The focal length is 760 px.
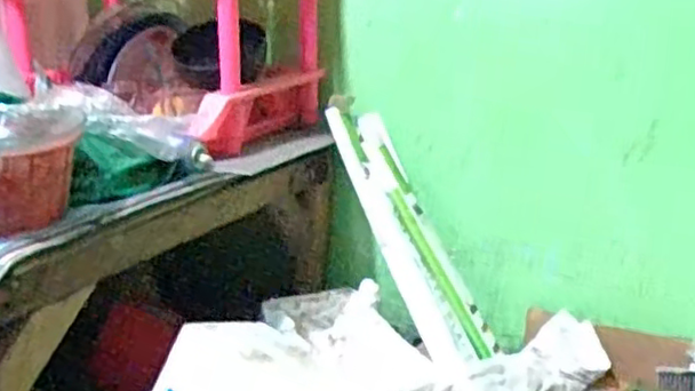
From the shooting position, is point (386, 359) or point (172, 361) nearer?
point (172, 361)

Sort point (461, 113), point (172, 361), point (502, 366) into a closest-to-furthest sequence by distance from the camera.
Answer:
point (172, 361) → point (502, 366) → point (461, 113)

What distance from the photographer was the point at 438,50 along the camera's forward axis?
1.216 metres

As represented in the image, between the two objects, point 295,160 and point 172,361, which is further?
point 295,160

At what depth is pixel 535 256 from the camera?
122.2cm

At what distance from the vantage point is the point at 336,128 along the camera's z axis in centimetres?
119.2

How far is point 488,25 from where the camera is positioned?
1173mm

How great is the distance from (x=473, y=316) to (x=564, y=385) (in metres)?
0.161

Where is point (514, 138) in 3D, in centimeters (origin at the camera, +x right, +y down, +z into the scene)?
(25.8, -8.7, 119.5)

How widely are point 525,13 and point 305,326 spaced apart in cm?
57.9

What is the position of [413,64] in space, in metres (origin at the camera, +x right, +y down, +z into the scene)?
(0.105, -0.211, 1.238)

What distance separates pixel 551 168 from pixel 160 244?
0.604m

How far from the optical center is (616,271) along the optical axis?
1181mm

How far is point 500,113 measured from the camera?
47.13 inches

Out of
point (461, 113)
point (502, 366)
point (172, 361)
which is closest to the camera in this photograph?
point (172, 361)

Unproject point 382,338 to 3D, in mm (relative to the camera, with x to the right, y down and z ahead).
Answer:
(55, 229, 1223)

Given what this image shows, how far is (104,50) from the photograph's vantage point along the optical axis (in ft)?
3.754

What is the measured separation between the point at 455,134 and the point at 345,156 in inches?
7.41

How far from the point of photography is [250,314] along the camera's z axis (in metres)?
1.168

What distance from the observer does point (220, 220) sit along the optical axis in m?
1.046

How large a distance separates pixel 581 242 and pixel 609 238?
0.137ft

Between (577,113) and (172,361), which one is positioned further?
(577,113)

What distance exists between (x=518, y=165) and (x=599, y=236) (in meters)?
0.160
